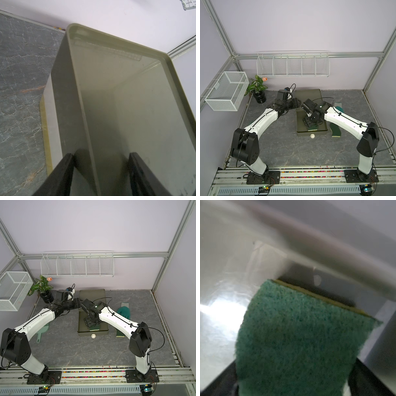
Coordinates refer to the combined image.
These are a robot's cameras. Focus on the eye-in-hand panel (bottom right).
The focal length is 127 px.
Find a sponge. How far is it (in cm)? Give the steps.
Position in the image: (300, 328)
Edge pixels: (237, 336), (349, 375)
Size in the image = √((349 − 237)² + (375 − 336)²) = 119 px
Real size ≈ 6.4 cm
Depth = focal length × real size / size in the image = 127 × 6.4 / 119 = 6.8 cm
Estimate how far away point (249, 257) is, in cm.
8.3
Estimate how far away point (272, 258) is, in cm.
8.3
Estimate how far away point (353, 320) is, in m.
0.066
